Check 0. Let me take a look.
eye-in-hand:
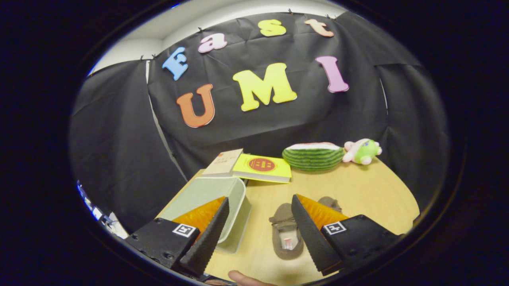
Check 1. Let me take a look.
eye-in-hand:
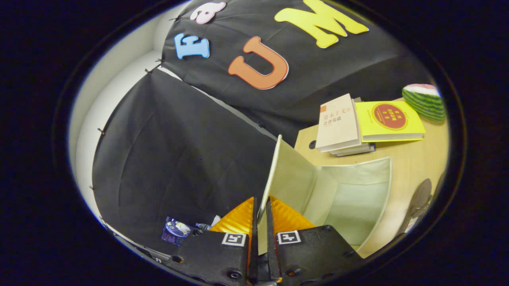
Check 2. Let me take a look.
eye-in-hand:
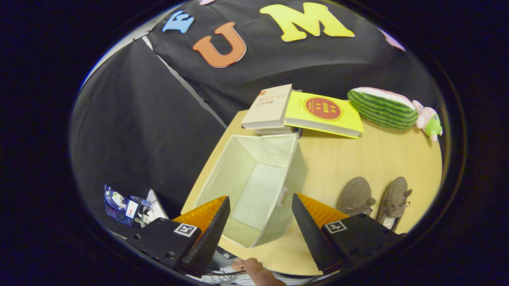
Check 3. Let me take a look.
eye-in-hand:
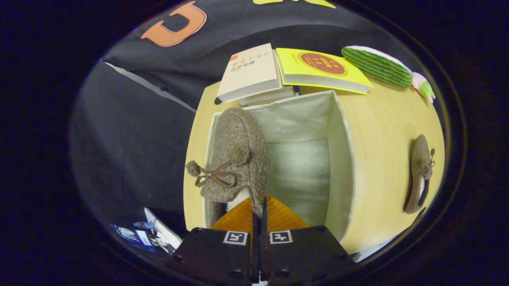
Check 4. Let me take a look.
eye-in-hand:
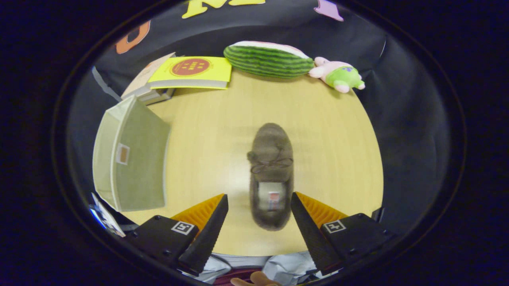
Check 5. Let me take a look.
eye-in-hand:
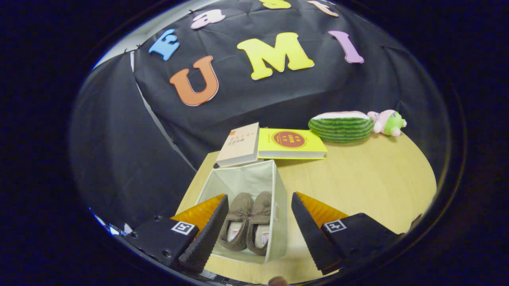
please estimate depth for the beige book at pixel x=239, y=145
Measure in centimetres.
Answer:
52.5 centimeters.
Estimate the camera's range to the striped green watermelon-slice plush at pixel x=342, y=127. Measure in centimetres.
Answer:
It's about 41.4 centimeters away.
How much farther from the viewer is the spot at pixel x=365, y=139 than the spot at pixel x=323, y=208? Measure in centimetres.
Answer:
The spot at pixel x=365, y=139 is 34.3 centimeters farther back.
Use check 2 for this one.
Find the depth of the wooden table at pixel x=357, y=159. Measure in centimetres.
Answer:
I'd estimate 28.9 centimeters.
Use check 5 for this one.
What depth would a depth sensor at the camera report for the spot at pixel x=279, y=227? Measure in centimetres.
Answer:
I'd say 18.2 centimeters.
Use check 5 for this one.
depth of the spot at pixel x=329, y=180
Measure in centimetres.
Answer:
Its depth is about 35.3 centimeters.
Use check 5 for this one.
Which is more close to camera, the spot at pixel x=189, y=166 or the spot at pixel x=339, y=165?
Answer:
Closer: the spot at pixel x=339, y=165
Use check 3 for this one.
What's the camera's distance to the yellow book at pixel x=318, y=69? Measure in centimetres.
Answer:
That's 23.4 centimeters.
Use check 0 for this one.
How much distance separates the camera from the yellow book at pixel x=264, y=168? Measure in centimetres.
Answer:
59.2 centimeters.
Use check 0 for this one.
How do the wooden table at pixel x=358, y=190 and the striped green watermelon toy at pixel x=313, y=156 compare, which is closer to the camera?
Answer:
The wooden table is the nearer one.
